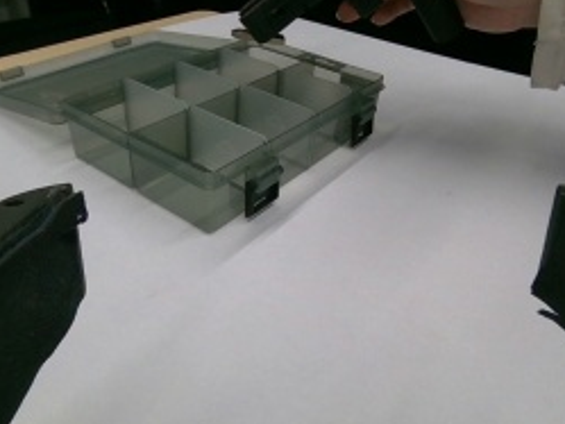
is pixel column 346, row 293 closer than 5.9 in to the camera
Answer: no
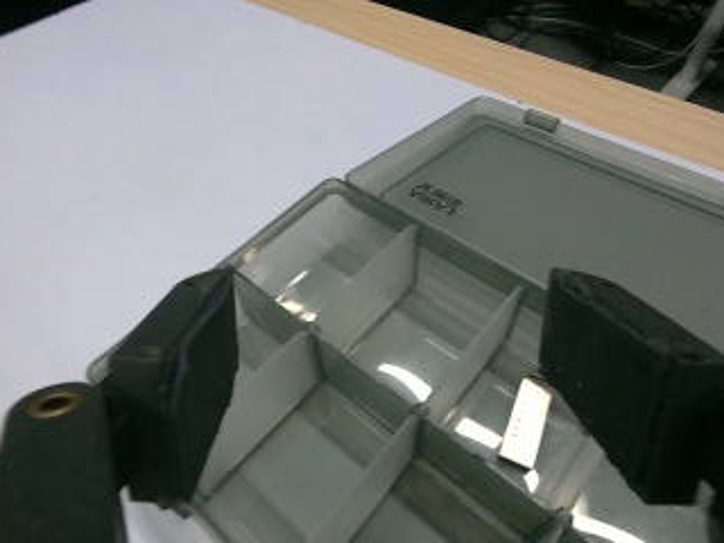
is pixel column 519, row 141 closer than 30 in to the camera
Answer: yes
